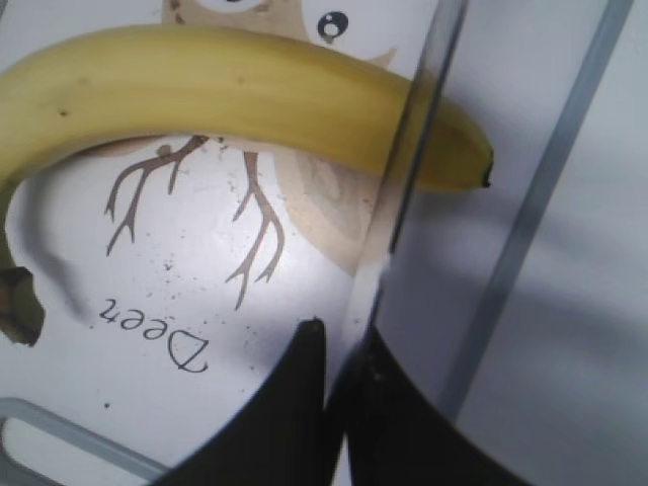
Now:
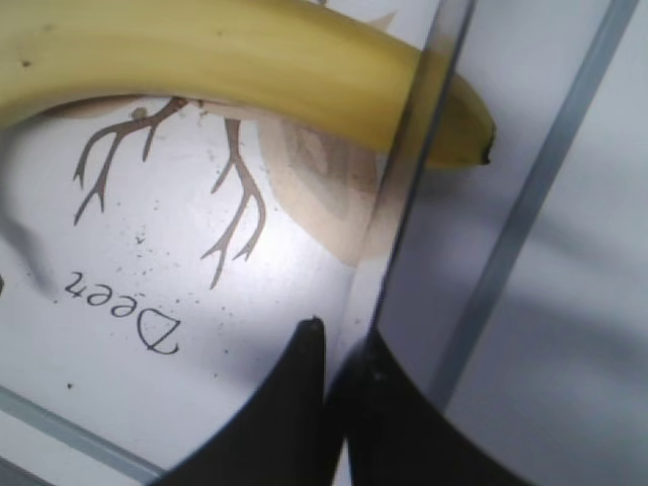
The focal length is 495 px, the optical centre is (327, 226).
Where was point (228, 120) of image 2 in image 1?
[246, 154]
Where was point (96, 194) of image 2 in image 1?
[127, 226]
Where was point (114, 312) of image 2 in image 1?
[146, 335]
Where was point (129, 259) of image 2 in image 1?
[158, 285]
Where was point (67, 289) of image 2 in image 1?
[102, 315]
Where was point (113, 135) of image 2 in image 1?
[141, 171]
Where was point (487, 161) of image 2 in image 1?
[488, 184]
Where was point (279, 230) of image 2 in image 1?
[297, 253]
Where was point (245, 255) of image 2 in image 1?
[266, 277]
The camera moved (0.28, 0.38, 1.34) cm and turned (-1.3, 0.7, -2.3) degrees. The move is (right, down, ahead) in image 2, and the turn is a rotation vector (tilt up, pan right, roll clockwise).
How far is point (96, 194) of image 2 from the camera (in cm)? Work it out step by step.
Same point in image 1: (127, 226)
Lens distortion: small
Corrected for the turn = (127, 226) rotated by (1.3, -0.7, 2.3) degrees = (120, 207)
Parallax in x = 120 - 96 = 24 px
Pixels from centre = 120 - 327 = -207 px
Depth = (focal length · move right - pixels from centre · move ahead) / parallax = (495 · 0.28 - (-207) · 1.34) / 24 = (138.6 - (-277.38)) / 24 = 415.98 / 24 = 17.3 cm
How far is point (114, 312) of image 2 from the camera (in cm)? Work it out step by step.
Same point in image 1: (146, 335)
Lens distortion: small
Corrected for the turn = (146, 335) rotated by (1.3, -0.7, 2.3) degrees = (136, 316)
Parallax in x = 136 - 114 = 22 px
Pixels from centre = 136 - 327 = -191 px
Depth = (focal length · move right - pixels from centre · move ahead) / parallax = (495 · 0.28 - (-191) · 1.34) / 22 = (138.6 - (-255.94)) / 22 = 394.54 / 22 = 17.9 cm
